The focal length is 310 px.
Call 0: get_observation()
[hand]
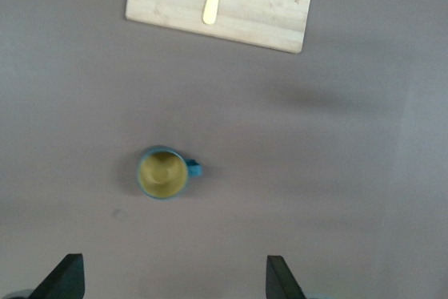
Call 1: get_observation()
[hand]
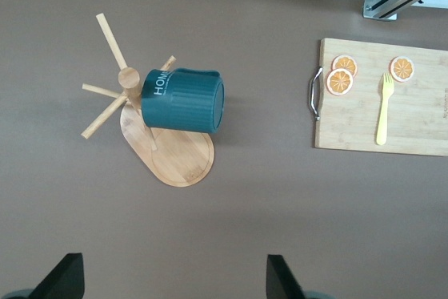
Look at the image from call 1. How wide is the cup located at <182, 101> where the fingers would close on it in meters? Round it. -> 0.11 meters
